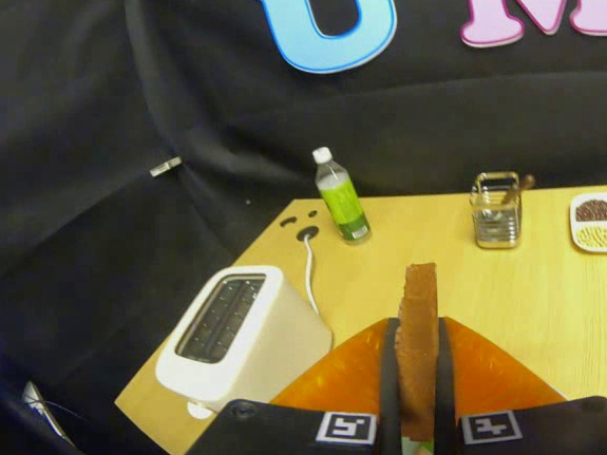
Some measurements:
**Hey, which is nearer the camera, the white toaster near <241, 337> or the metal utensil holder near <497, 212>?**
white toaster

**Who is nearer to the camera, the surface at <307, 208> or the green bottle near <341, 197>?**
green bottle near <341, 197>

**What's the z-distance of the surface at <230, 279> from the camera? [metres] Leave out the unit.**
0.435

**What's the z-distance of the surface at <526, 262> from the camera? [metres] Leave out the unit.**
0.434

**From where this photo was taken, how far away is the surface at <576, 428>? [metres] Leave out the unit.**
0.049

